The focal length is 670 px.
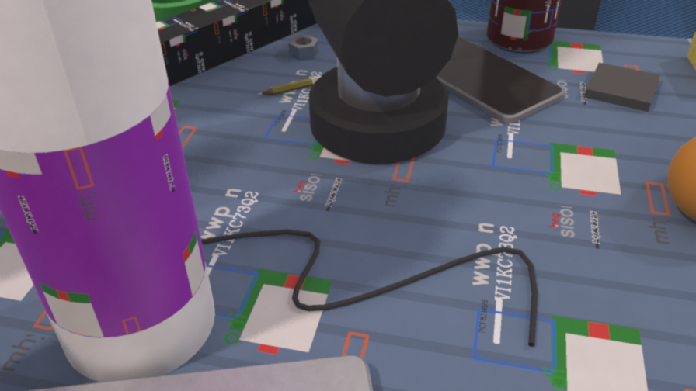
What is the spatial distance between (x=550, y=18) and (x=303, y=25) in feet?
0.809

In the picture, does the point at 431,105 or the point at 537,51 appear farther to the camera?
the point at 537,51

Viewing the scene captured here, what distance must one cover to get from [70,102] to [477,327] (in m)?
0.253

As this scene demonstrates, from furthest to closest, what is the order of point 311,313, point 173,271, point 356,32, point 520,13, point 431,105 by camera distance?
point 520,13, point 431,105, point 356,32, point 311,313, point 173,271

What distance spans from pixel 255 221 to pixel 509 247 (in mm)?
173

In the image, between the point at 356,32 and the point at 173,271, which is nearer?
the point at 173,271

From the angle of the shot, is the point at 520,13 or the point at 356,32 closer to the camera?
the point at 356,32

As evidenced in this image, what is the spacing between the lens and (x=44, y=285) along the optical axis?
32.4 cm

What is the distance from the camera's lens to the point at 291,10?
67.8cm

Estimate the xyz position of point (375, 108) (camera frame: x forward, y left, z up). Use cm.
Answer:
(51.0, -2.1, 6.6)

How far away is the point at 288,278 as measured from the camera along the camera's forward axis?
42.5cm

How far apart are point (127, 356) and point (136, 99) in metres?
0.147

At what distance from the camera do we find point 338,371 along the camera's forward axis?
0.356 metres

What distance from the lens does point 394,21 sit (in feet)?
1.477

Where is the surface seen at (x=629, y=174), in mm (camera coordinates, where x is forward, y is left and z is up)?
(503, -211, 15)

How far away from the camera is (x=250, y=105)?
1.924 feet

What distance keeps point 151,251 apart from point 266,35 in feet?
1.299

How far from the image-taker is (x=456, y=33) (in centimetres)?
47.0

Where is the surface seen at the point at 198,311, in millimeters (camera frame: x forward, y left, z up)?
(371, 83, -64)

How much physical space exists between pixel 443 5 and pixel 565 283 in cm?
20.0

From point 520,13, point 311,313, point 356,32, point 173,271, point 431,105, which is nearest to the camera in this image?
point 173,271

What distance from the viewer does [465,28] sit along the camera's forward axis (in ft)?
2.296

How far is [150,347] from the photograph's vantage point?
35.2 centimetres
